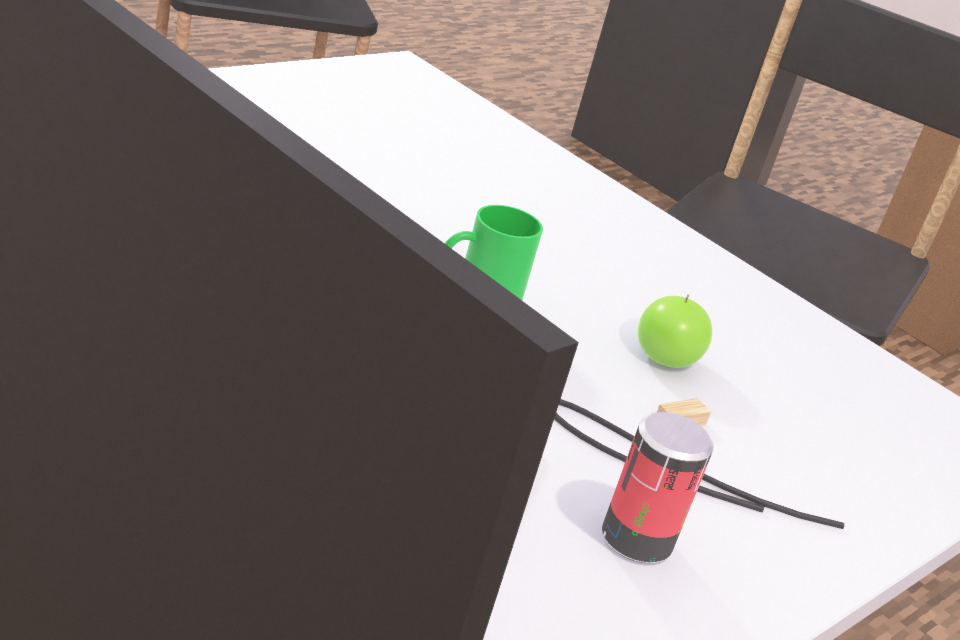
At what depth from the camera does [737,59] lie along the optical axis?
10.948 feet

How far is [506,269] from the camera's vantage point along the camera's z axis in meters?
1.41

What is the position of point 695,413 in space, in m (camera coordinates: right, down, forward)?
(0.221, 0.096, 1.352)

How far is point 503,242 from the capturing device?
139.0 centimetres

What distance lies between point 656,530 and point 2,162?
603mm

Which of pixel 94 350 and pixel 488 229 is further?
pixel 488 229

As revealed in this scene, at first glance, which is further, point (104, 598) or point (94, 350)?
point (104, 598)

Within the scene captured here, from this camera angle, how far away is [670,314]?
1.42 m

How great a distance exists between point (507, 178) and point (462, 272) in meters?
1.20

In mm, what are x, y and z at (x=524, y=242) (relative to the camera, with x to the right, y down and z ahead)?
(47, -82, 1394)

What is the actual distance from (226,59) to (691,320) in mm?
2557

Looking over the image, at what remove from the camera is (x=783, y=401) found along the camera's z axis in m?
1.45

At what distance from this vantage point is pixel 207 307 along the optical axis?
75.1 cm

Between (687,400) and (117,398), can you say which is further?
(687,400)

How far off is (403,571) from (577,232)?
1.07 m

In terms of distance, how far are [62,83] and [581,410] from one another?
67.0 centimetres

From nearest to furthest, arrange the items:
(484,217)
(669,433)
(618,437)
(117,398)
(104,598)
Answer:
(117,398), (104,598), (669,433), (618,437), (484,217)

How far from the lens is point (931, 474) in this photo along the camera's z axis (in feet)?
4.57

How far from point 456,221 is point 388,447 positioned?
1002mm

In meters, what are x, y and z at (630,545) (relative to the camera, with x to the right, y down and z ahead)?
(0.130, 0.195, 1.144)

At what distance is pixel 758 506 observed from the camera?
1259 mm

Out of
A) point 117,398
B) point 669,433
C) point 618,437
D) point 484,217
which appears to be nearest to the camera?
point 117,398

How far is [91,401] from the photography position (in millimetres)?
880
